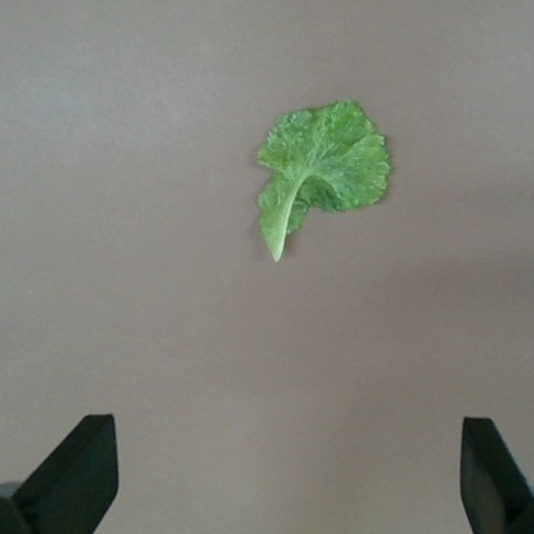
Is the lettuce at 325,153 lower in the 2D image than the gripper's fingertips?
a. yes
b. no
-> b.
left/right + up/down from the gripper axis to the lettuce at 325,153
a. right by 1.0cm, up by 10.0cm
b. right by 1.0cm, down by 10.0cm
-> a.
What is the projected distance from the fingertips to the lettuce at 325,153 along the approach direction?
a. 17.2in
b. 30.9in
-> a.
